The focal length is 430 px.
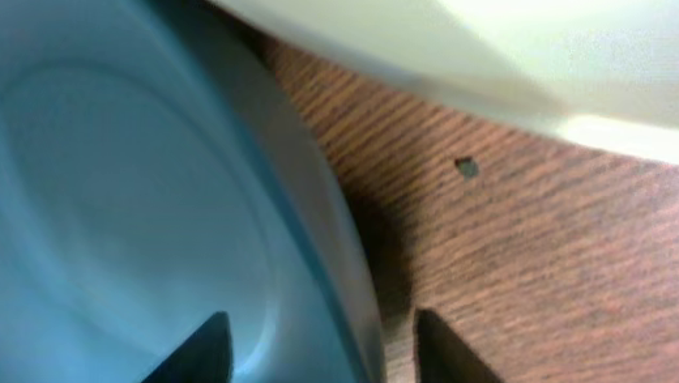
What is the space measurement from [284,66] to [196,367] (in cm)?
6.3

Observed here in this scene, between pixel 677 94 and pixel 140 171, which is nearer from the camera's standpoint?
pixel 677 94

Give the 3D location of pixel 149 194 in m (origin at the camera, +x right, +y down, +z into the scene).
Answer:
(-0.053, 0.001, 0.116)

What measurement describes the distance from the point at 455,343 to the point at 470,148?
0.038 m

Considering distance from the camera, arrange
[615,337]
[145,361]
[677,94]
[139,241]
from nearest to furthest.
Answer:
1. [677,94]
2. [615,337]
3. [139,241]
4. [145,361]

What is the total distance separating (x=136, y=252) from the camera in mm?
126

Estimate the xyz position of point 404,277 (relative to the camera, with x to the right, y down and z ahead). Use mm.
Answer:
(16, 21, 106)

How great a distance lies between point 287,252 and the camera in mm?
108

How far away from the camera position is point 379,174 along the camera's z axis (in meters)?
0.097

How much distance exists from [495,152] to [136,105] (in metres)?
0.086

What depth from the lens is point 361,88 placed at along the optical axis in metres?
0.090

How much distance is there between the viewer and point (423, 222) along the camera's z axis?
3.86 inches

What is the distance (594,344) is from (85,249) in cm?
14.5

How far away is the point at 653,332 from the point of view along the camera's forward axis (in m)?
0.091

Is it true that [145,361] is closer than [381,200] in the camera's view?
No

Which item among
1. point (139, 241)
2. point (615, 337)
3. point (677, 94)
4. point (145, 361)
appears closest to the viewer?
point (677, 94)

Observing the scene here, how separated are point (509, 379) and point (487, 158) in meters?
0.057

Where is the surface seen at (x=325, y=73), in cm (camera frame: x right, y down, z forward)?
(-0.3, -2.6, 9.1)

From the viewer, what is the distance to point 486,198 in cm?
9.1

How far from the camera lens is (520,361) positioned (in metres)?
0.104

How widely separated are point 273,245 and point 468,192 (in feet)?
0.161

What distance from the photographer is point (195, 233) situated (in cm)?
11.5
